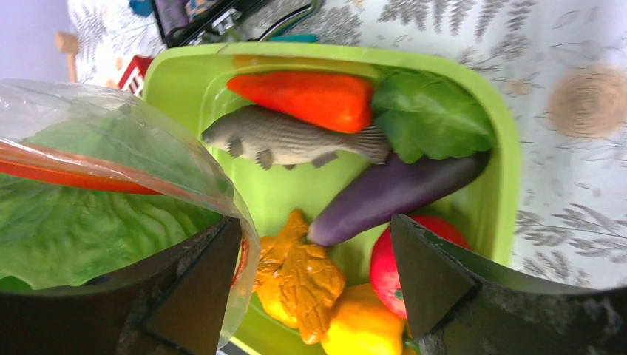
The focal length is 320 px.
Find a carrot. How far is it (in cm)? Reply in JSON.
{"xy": [303, 98], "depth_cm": 26.2}
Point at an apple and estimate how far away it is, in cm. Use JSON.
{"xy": [385, 262], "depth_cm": 22.7}
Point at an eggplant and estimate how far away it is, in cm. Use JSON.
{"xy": [400, 192], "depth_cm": 23.5}
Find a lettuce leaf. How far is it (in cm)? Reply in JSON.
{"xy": [432, 114], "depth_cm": 21.0}
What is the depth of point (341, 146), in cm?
27.2
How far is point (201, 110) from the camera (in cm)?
37.9
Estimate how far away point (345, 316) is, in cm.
26.3
